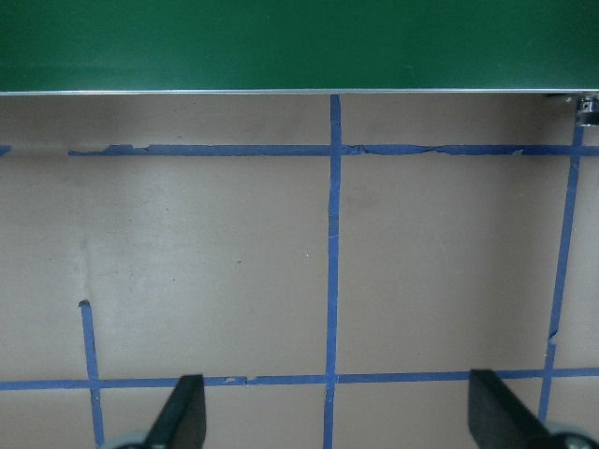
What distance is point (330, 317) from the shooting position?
17.71 inches

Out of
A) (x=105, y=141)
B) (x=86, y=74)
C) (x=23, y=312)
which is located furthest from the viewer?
(x=23, y=312)

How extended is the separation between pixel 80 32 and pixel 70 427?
394mm

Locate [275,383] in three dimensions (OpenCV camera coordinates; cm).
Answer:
(-2.7, 16.8, 46.3)

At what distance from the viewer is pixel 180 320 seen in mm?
444

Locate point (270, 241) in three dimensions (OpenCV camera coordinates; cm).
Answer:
(-3.0, 1.6, 43.1)

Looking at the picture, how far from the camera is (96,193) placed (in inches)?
16.31

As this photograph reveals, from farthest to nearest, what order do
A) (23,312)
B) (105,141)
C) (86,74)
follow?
(23,312) → (105,141) → (86,74)

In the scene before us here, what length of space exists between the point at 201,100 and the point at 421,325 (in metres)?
0.32

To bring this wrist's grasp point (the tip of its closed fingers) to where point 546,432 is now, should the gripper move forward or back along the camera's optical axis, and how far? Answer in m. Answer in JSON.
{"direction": "back", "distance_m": 0.049}

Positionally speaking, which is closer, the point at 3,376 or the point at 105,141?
the point at 105,141

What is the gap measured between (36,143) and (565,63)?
458mm

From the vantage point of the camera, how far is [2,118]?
15.59 inches

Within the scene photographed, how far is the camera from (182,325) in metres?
0.45

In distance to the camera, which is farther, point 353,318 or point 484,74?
point 353,318

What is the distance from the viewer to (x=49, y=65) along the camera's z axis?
0.33 metres

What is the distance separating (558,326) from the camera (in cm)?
46.3

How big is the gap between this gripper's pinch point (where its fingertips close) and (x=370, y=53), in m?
0.26

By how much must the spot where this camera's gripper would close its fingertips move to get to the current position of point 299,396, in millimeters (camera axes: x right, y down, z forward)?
(-13, 125, 306)

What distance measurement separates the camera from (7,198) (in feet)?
1.35

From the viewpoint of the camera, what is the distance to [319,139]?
412mm

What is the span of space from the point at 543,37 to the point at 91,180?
406 millimetres

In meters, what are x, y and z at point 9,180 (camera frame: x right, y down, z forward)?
(-0.274, -0.043, 0.408)

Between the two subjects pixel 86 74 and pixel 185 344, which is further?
pixel 185 344

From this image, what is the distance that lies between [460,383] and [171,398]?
1.387 ft

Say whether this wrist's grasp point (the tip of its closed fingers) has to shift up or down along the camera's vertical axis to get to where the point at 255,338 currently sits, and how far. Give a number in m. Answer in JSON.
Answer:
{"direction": "down", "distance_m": 0.059}

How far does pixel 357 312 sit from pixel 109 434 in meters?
0.30
